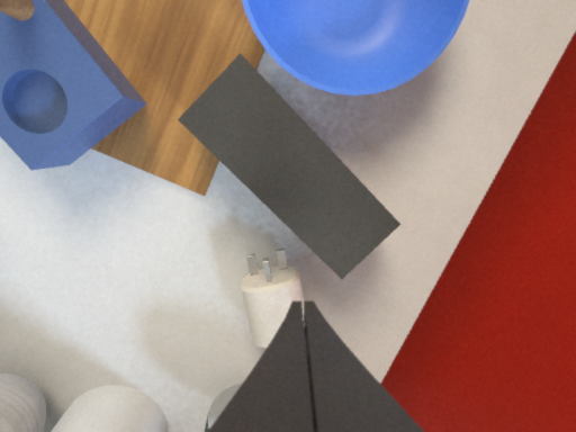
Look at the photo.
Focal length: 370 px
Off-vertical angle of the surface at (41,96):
90°
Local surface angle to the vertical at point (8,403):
14°
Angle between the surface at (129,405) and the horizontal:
89°
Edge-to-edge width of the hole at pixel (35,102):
3 cm
